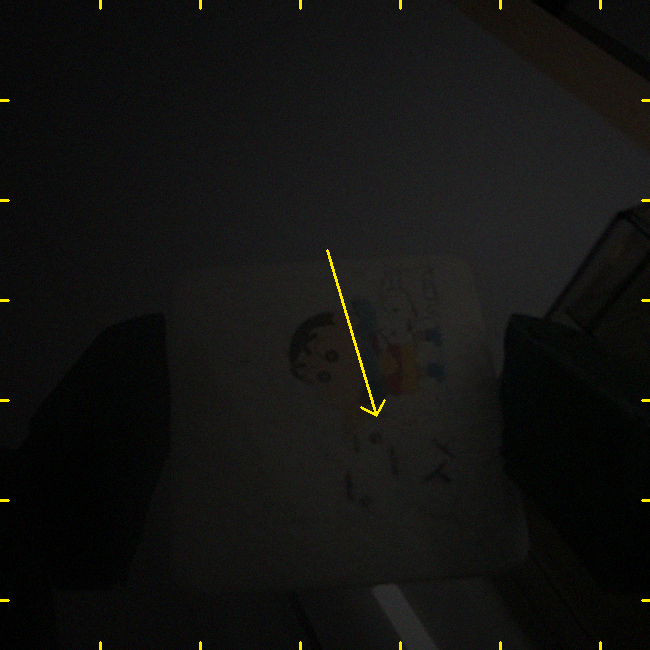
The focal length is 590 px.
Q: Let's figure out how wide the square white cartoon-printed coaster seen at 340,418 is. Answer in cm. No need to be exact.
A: around 5 cm
